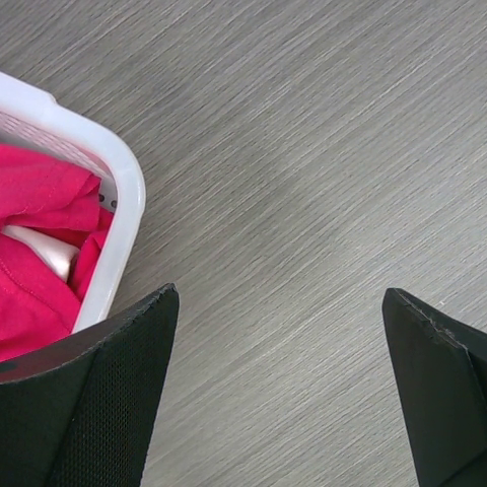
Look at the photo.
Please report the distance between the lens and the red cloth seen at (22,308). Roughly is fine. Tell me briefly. Around 10 inches.
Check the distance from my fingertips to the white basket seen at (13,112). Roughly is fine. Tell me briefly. 6 inches from the fingertips.
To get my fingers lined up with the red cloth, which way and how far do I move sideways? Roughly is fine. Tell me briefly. Best guess: 6 inches left.
